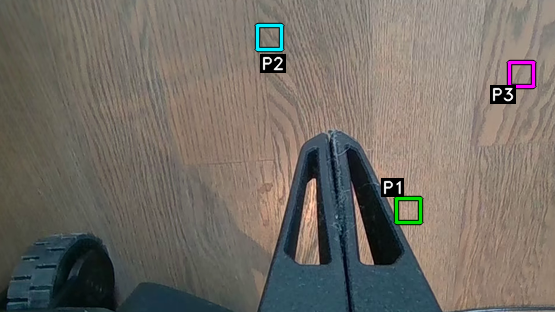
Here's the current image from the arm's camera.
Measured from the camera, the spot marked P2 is 42.9 cm away.
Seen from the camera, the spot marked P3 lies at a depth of 41.9 cm.
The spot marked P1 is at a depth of 49.2 cm.
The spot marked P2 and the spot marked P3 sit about 29.4 cm from each other.
